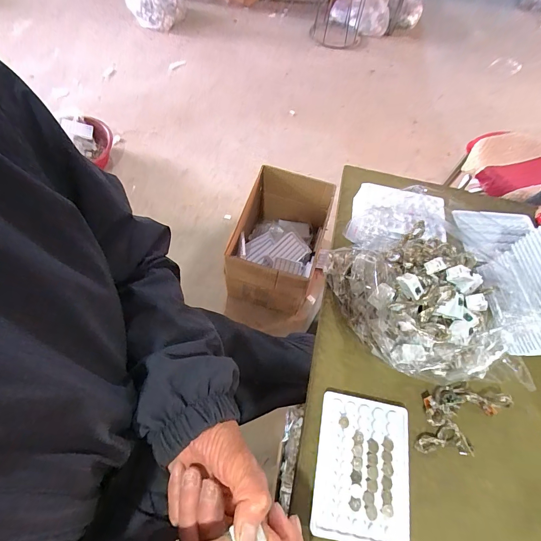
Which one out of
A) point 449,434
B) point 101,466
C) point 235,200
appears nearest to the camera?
point 101,466

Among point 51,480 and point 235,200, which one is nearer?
point 51,480

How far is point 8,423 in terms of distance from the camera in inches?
6.57

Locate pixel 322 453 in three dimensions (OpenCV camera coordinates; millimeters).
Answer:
(55, 194, 335)

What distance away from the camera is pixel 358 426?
347 millimetres

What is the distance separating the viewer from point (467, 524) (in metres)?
0.32

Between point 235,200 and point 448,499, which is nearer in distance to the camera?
point 448,499

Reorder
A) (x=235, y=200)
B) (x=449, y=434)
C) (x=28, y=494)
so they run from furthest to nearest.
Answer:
(x=235, y=200)
(x=449, y=434)
(x=28, y=494)

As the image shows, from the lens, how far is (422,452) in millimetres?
346

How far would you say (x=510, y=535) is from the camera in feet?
1.05

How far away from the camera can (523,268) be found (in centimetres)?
38.5

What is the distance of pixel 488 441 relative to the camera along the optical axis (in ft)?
1.18

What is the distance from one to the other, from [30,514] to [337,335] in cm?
32.5

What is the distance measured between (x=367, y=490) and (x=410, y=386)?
0.13 metres

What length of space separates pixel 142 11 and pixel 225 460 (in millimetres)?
2819

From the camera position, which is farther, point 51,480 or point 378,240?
point 378,240

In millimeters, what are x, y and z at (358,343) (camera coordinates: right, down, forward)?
(113, 94, 407)

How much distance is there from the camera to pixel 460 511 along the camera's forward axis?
1.068 feet

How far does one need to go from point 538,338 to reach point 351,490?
0.912 ft

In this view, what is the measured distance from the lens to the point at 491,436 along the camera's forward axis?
0.36 meters

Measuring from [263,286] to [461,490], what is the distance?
0.77 m

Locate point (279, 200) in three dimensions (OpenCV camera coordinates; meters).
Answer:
(0.038, -0.283, 1.275)

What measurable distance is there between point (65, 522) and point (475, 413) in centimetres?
40.9
